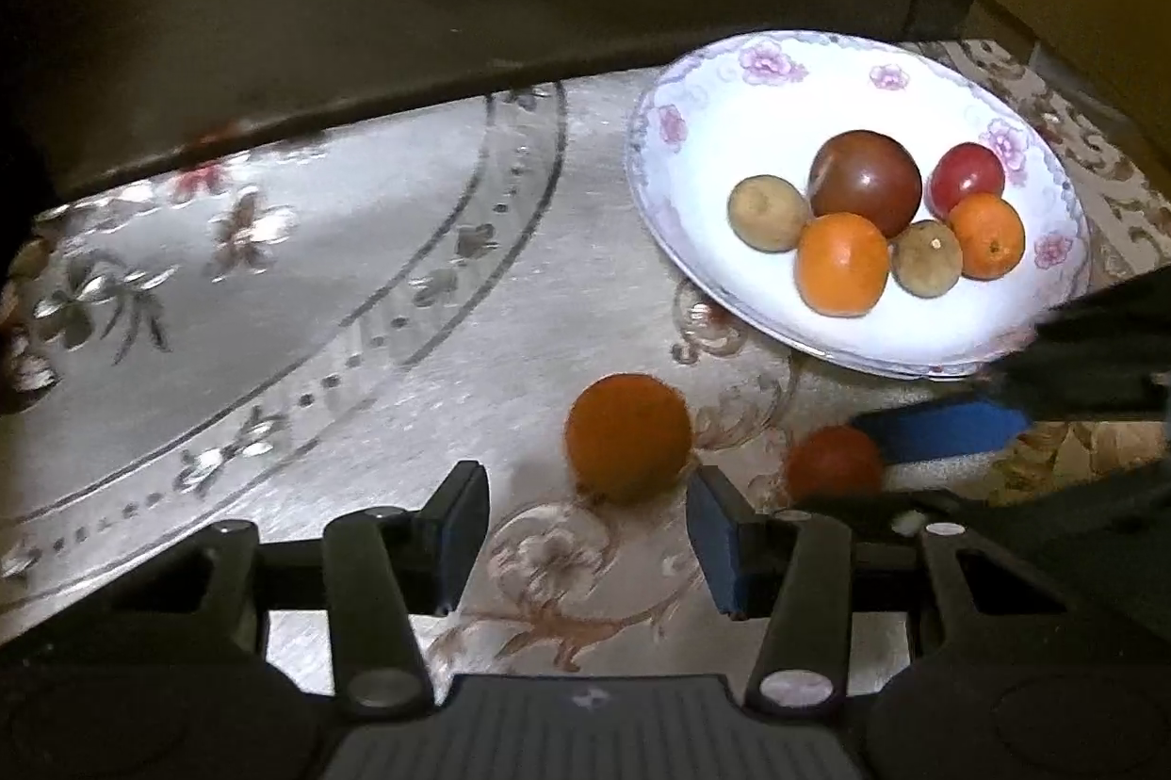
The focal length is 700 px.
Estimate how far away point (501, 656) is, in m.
0.169
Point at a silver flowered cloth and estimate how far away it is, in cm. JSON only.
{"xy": [281, 336], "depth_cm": 23.0}
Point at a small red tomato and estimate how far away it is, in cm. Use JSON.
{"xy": [836, 460], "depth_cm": 17.2}
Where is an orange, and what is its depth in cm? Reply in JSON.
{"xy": [841, 268], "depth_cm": 21.0}
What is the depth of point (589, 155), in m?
0.284
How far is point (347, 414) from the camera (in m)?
0.213
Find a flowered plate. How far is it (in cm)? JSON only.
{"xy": [741, 106], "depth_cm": 28.5}
